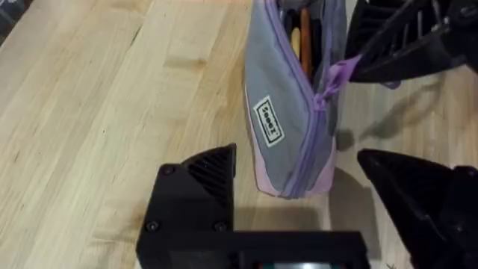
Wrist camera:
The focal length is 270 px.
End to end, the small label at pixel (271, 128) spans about 3.9 centimeters.
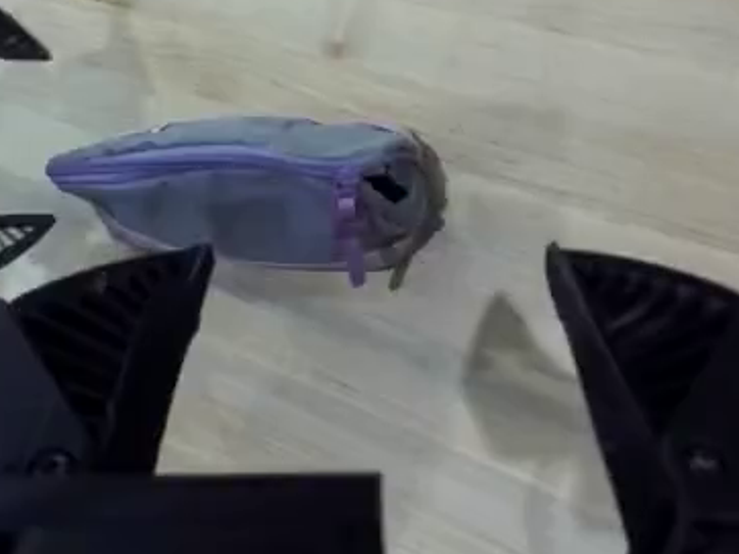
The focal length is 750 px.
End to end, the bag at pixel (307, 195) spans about 21.5 centimeters.
